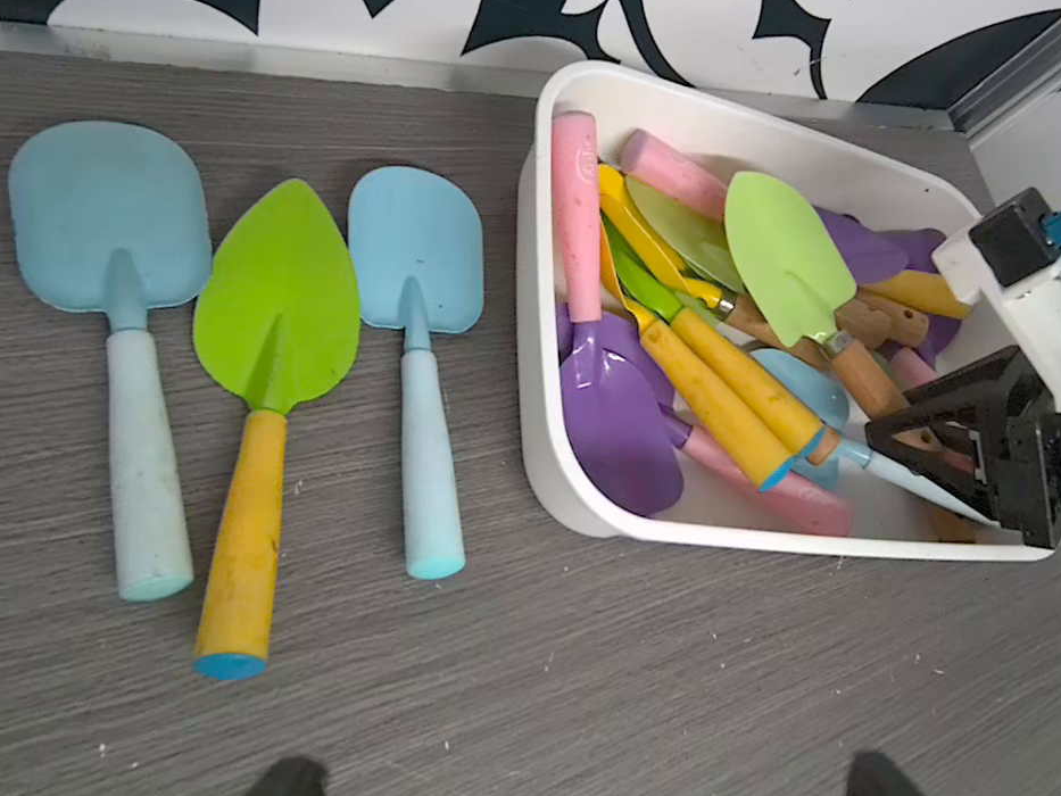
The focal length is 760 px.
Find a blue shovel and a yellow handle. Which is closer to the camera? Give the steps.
Blue shovel: pixel (413, 220), depth: about 40.5 cm
Yellow handle: pixel (246, 556), depth: about 29.4 cm
Comparison: 29.4 < 40.5
Closer to the camera: yellow handle
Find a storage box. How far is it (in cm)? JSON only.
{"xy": [845, 177], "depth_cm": 50.8}
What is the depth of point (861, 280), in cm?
49.1
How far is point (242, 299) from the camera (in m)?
0.352
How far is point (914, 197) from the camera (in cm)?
53.0
